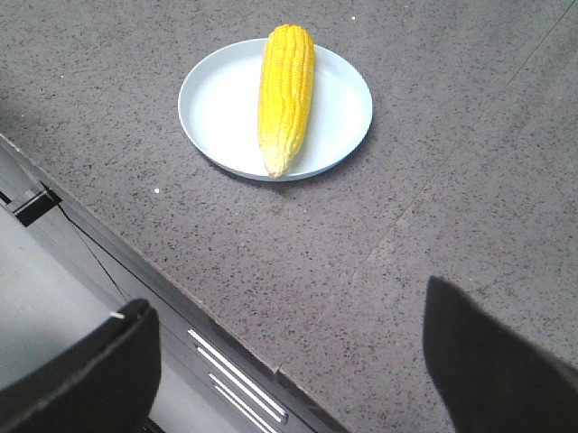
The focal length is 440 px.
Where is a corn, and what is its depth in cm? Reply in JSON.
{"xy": [286, 94], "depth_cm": 38.7}
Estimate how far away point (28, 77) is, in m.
0.454
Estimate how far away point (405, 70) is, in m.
0.484
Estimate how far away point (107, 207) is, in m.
0.373
